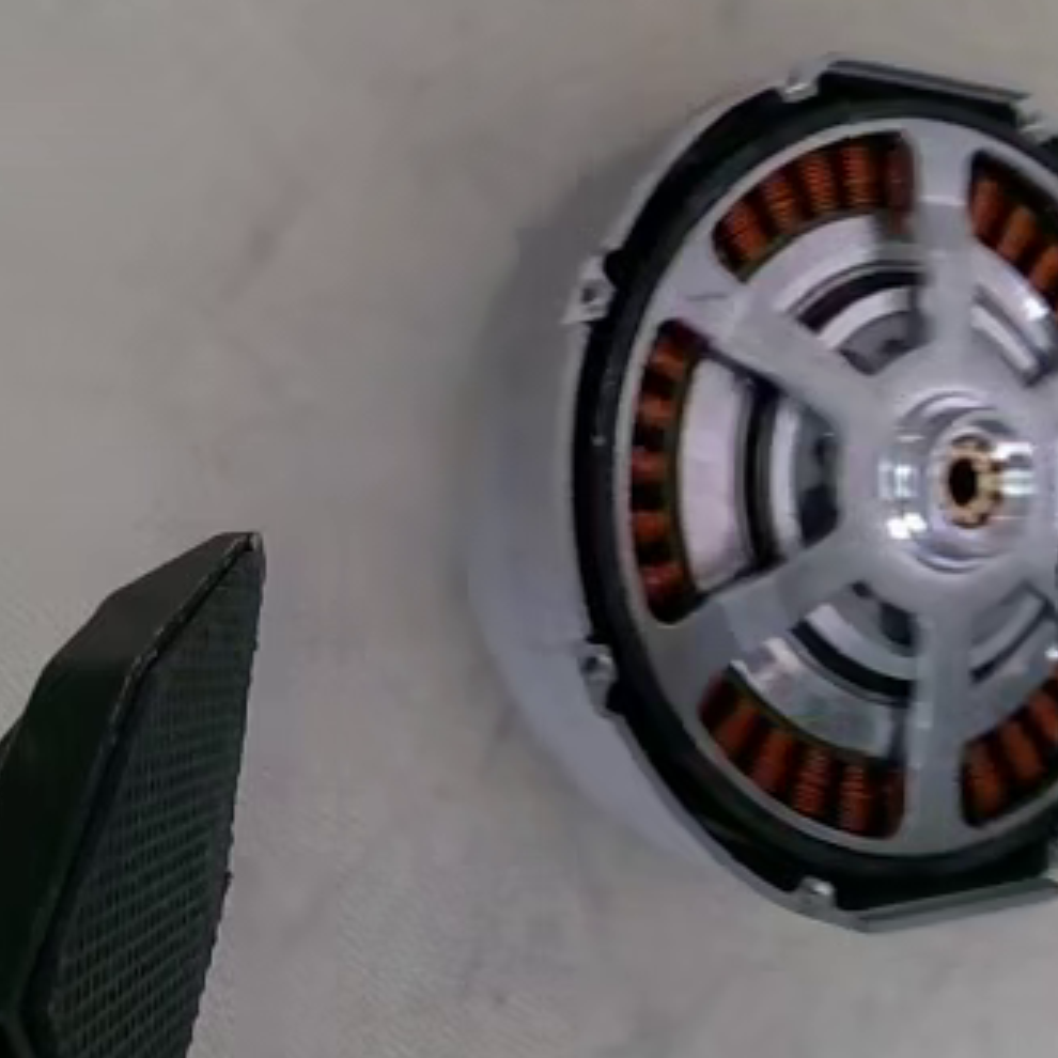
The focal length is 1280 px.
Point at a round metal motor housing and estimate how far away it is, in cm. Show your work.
Location: (844, 354)
Endpoints: (645, 836), (1033, 116)
Size in pixels = √((1033 − 645)² + (836 − 116)²) = 818 px
Actual size ≈ 9.0 cm
Depth = focal length × actual size ÷ size in pixels = 1280 × 9.0 ÷ 818 = 14.1 cm
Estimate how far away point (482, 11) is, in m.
0.145
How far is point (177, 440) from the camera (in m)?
0.128
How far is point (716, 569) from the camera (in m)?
0.132
